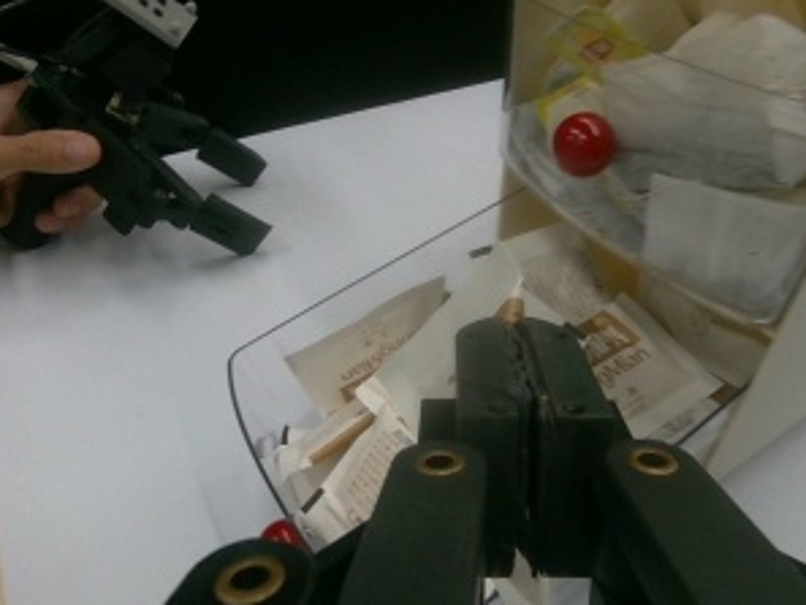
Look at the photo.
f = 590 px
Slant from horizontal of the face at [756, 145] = 88 deg
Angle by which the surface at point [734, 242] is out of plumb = 4 deg
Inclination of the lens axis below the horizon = 41 deg
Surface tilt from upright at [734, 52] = 18 deg
